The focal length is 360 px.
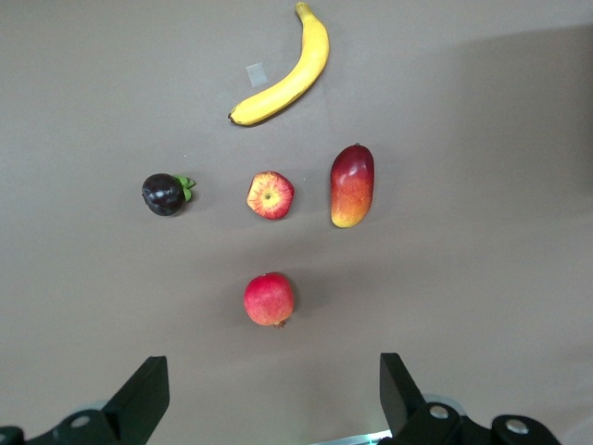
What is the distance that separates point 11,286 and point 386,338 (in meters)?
0.627

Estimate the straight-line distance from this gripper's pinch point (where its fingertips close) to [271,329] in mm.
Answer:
458

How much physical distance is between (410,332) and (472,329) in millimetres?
108

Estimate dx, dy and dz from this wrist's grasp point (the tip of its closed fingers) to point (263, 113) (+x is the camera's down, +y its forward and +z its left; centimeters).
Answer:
(-22.2, 34.4, 4.0)

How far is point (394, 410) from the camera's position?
129 mm

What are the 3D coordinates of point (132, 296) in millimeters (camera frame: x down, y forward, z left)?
(115, 588, 274)

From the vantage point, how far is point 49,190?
54.9cm

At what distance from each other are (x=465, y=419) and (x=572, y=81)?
626mm

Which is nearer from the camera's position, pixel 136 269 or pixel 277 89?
pixel 277 89

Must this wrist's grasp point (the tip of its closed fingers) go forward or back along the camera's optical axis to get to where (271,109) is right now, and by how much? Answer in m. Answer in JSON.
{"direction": "forward", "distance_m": 0.344}

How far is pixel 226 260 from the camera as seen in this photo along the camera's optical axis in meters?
0.580

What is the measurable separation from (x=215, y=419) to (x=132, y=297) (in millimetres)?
268

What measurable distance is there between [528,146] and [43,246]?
2.560ft

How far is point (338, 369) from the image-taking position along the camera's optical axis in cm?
62.6

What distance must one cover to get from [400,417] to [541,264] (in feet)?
1.968

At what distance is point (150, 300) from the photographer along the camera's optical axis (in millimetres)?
591

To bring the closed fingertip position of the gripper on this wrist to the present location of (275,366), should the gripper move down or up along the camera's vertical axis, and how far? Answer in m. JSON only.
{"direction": "down", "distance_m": 0.181}

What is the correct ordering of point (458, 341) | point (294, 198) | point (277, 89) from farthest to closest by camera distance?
point (458, 341), point (294, 198), point (277, 89)

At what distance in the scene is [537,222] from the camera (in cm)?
57.9

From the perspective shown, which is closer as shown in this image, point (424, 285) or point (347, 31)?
point (347, 31)

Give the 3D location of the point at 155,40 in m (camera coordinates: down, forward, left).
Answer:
(-0.266, 0.509, 0.206)

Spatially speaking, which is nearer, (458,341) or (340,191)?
(340,191)

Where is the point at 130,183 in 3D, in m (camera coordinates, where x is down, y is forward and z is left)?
(-0.067, 0.550, 0.260)

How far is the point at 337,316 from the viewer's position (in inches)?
23.82

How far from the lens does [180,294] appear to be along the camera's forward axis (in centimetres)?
59.0

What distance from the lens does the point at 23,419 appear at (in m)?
0.630

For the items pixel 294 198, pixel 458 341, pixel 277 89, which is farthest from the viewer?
pixel 458 341
